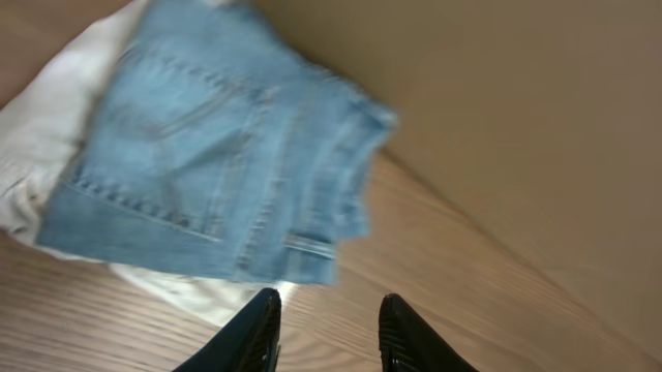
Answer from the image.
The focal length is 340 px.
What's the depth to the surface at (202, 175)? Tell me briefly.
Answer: The distance from the camera to the surface at (202, 175) is 26.6 cm.
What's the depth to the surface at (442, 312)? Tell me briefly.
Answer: The distance from the camera to the surface at (442, 312) is 48.9 cm.
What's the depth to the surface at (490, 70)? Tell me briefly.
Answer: The distance from the camera to the surface at (490, 70) is 28.2 cm.
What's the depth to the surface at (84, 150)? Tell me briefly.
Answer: The distance from the camera to the surface at (84, 150) is 23.0 cm.
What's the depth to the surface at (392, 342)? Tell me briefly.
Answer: The distance from the camera to the surface at (392, 342) is 8.1 cm.
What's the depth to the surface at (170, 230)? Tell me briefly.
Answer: The distance from the camera to the surface at (170, 230) is 24.8 cm.
